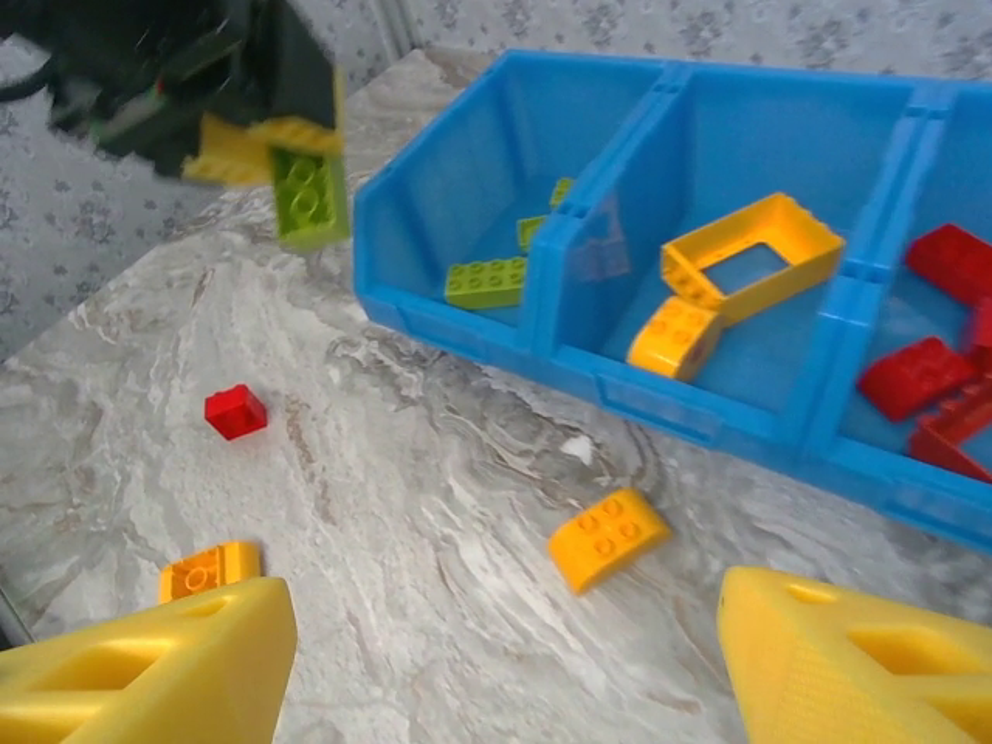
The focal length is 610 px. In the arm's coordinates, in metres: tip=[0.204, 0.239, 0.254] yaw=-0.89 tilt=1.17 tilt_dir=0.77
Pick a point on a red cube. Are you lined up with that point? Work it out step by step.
Red cube: pixel (237, 411)
Where the gripper would land if it went straight down: below the picture
Error right in the picture ≈ -0.234 m
Error up in the picture ≈ 0.229 m
Picture right, in the arm's axes = (cos(yaw), sin(yaw)) = (cos(-0.89), sin(-0.89)) = (0.629, -0.777)
Picture up, in the arm's axes = (-sin(yaw), cos(yaw)) = (0.777, 0.629)
Move = error right * picture right + error up * picture up = -0.234 * (0.629, -0.777) + 0.229 * (0.777, 0.629) = (0.031, 0.326) m
Target = tip + move = (0.204, 0.239) + (0.031, 0.326) = (0.235, 0.565) m
Distance to move = sqrt(0.031^2 + 0.326^2) = 0.327 m
Lined up (within 0.02 m)? 0.327 >= 0.02, so no
